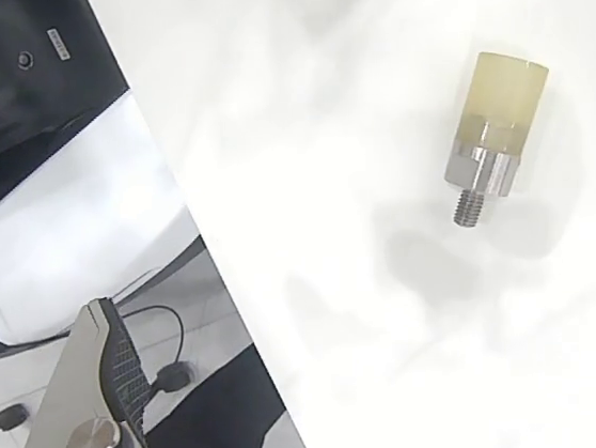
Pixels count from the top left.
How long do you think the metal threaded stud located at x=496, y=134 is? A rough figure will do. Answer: 65 millimetres
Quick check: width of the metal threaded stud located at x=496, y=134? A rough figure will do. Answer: 26 millimetres
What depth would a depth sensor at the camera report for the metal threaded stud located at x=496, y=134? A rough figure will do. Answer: 186 millimetres
